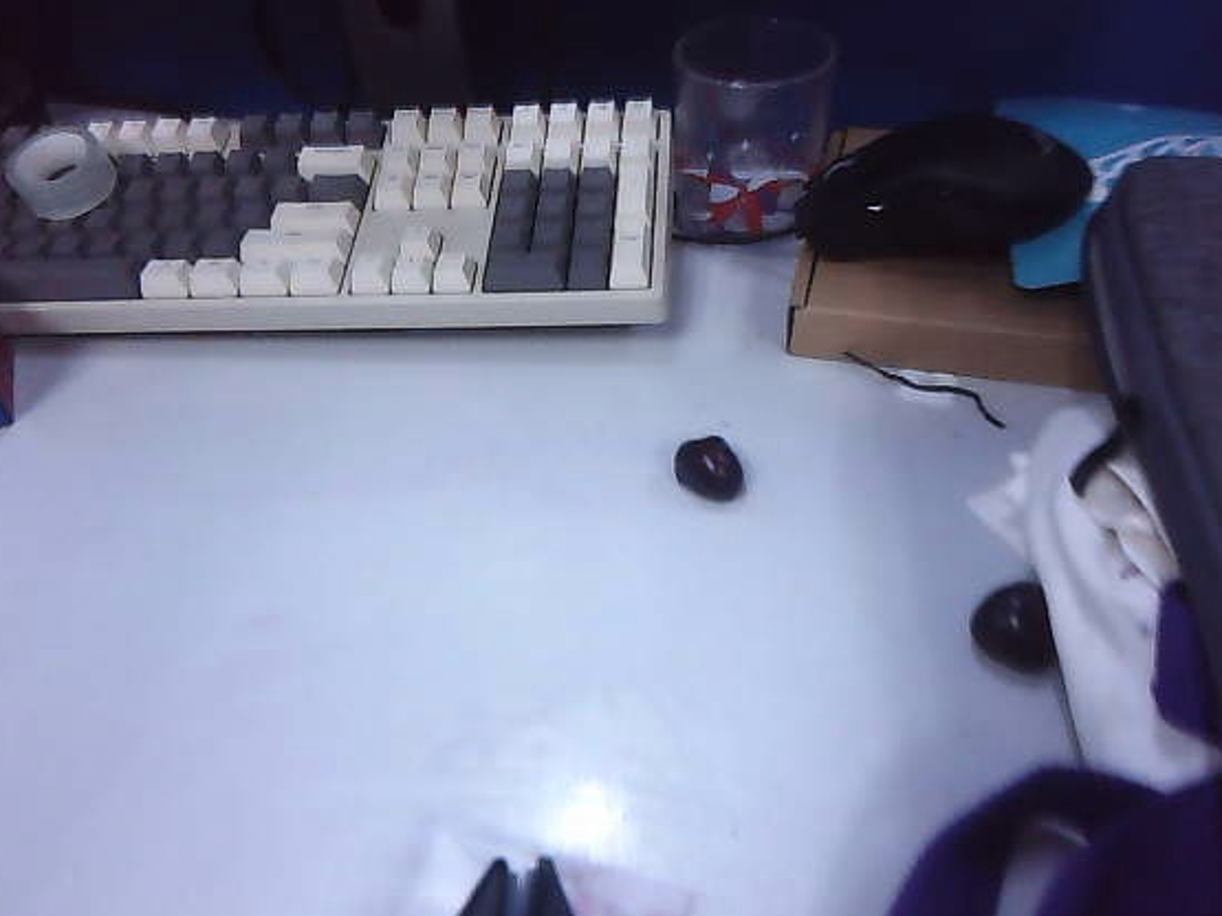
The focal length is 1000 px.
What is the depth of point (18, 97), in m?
0.622
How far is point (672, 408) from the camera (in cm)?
44.8
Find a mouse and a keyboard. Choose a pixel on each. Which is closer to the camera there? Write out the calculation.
Mouse: at (950, 183), depth ≈ 42.5 cm
Keyboard: at (412, 216), depth ≈ 48.8 cm
Compare the depths: 42.5 < 48.8
Closer to the camera: mouse
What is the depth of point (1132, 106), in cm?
48.0
